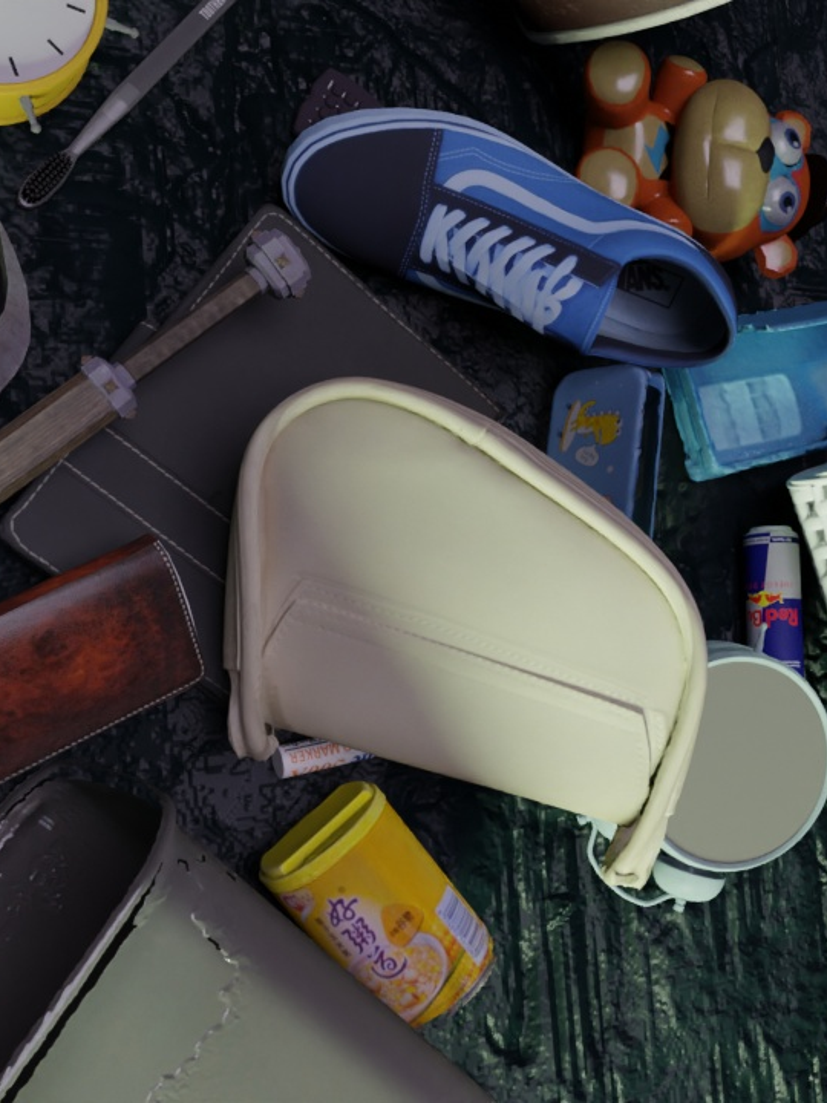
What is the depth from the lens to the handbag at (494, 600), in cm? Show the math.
Edge pixels: (232, 539), (704, 703)
Real span parallel to the image plane ≈ 23.3 cm
Apparent span = √((704 − 232)² + (703 − 539)²) = 500 px
Focal length ≈ 1410 px
Distance = focal length × real span / apparent span = 1410 × 23.3 / 500 = 65.7 cm
